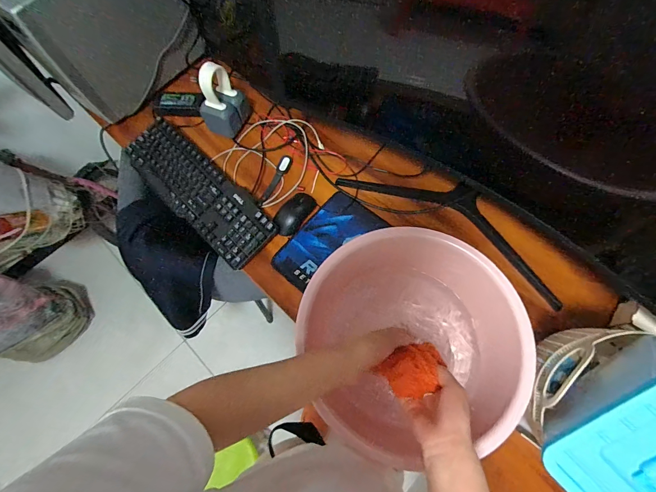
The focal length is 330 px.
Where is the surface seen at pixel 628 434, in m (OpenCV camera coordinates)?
(0.346, 0.217, 0.381)

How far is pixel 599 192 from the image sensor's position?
0.606 m

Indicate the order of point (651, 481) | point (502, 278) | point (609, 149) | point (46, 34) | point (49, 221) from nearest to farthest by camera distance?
point (651, 481) < point (502, 278) < point (609, 149) < point (46, 34) < point (49, 221)

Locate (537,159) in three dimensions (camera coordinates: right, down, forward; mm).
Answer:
(423, -175, 668)

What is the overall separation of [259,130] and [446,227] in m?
0.523

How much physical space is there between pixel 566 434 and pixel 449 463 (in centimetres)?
17.0

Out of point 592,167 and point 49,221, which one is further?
point 49,221

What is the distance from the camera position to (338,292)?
1.954ft

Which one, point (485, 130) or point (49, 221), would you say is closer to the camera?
point (485, 130)

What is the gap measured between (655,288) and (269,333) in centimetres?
141.1

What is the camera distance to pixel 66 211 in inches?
47.77

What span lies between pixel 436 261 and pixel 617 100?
407 mm

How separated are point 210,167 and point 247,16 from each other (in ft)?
1.314

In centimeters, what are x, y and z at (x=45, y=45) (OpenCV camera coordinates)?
(-56.4, -40.0, 66.0)

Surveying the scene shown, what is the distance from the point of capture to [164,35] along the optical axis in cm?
91.9

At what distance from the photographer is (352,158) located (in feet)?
2.658

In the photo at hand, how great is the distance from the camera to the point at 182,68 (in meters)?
0.899

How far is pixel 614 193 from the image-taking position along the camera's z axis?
587 mm

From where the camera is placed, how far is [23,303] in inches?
53.29

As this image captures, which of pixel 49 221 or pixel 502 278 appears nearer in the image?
pixel 502 278

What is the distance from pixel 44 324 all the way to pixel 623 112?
6.767 ft

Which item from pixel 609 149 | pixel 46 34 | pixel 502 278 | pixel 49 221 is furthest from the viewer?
pixel 49 221

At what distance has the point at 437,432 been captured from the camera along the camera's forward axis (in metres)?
0.378
